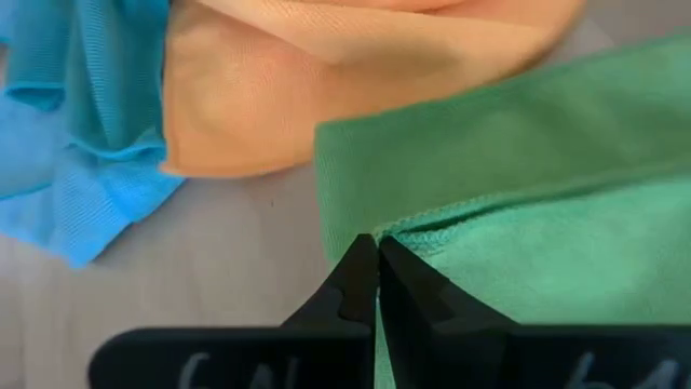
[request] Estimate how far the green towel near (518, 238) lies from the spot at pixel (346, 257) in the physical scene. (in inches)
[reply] 3.5
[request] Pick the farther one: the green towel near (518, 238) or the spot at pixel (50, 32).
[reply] spot at pixel (50, 32)
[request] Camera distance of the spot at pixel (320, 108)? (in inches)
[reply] 7.3
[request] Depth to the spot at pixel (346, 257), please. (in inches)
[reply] 3.4
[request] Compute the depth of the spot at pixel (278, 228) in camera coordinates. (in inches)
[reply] 7.4
